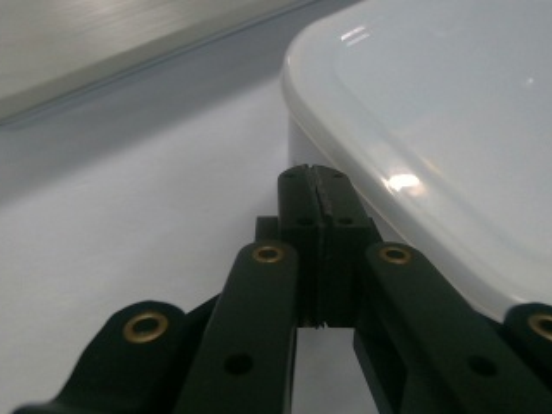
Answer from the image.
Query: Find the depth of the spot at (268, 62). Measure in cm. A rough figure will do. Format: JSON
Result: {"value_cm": 20}
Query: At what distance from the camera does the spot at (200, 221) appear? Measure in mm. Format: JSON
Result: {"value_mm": 154}
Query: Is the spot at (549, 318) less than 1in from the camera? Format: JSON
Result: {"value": false}
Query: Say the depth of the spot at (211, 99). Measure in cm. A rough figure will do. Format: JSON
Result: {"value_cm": 19}
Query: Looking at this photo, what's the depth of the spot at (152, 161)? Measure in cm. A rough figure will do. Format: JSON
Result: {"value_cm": 17}
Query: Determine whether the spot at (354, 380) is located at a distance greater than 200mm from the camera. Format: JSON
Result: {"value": false}
